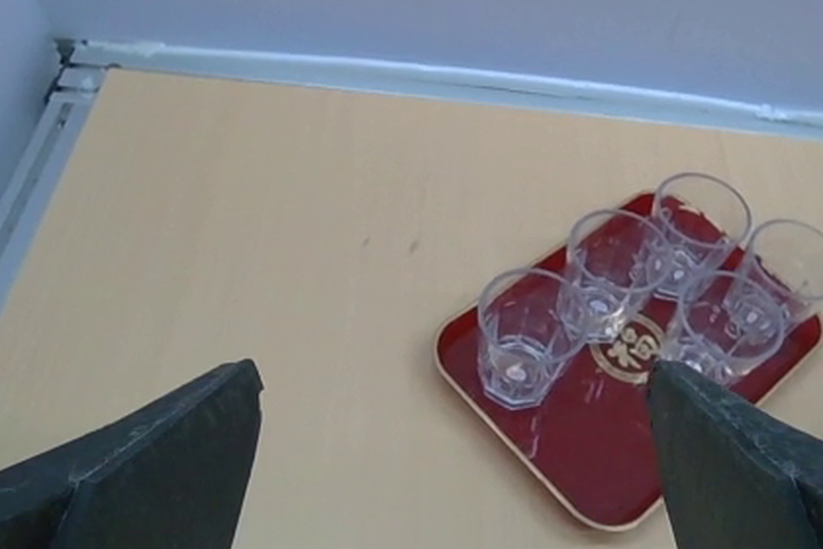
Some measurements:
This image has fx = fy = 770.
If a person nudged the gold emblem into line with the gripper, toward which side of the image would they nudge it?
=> Left.
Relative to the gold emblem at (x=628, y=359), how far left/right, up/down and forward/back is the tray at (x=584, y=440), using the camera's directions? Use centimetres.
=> 3.3 centimeters left, 4.5 centimeters down and 4.1 centimeters back.
